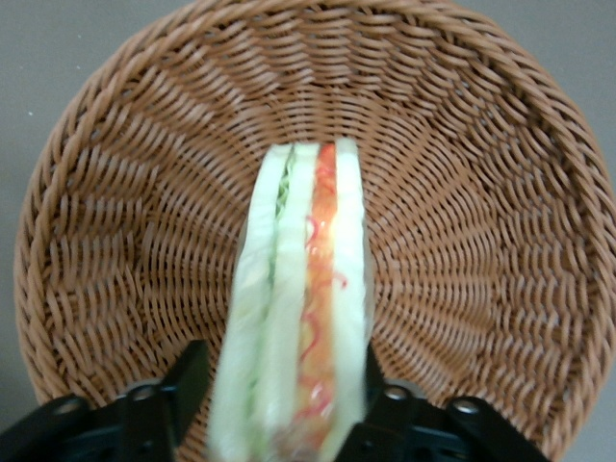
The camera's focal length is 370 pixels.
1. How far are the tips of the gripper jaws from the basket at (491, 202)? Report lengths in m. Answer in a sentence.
Right now, the basket is 0.152 m from the gripper tips.
